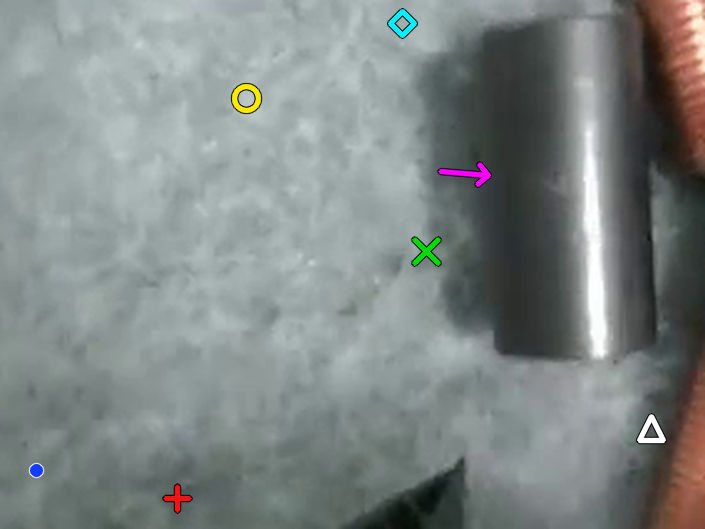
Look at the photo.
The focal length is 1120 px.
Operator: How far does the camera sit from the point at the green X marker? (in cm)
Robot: 12.7cm
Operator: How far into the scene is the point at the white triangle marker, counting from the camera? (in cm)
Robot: 12.1cm
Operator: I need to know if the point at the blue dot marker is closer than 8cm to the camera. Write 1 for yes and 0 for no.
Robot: 0
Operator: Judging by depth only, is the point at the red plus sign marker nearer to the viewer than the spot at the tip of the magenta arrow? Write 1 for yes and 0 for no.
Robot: 0
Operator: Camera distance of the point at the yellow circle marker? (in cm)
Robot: 13.2cm
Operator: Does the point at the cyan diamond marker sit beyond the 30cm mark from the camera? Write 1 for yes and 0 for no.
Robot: 0
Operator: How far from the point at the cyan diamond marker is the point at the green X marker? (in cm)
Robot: 2.5cm
